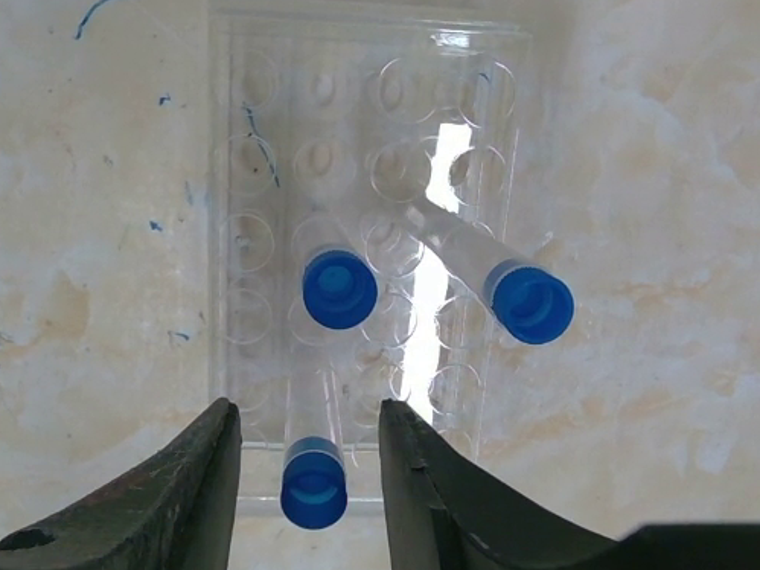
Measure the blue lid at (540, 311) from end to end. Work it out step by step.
True size ≈ 1.4 cm
Opposite edges: (504, 275), (562, 333)
Apparent size = √((562 − 504)² + (333 − 275)²) = 82 px
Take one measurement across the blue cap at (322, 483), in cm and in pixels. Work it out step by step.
True size ≈ 1.2 cm
Opposite edges: (282, 483), (344, 483)
Apparent size = 344 − 282 = 62 px
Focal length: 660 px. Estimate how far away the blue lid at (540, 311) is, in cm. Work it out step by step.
Depth = focal length × true size / apparent size = 660 × 1.4 / 82 = 11.3 cm
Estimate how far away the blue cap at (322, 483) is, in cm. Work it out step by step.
Depth = focal length × true size / apparent size = 660 × 1.2 / 62 = 12.8 cm
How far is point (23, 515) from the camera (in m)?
0.217
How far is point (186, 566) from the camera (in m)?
0.084
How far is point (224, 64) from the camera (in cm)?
18.1
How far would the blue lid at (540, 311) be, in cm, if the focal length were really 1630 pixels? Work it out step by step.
Depth = focal length × true size / apparent size = 1630 × 1.4 / 82 = 27.8 cm
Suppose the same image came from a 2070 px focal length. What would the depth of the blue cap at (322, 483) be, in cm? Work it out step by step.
Depth = focal length × true size / apparent size = 2070 × 1.2 / 62 = 40.1 cm
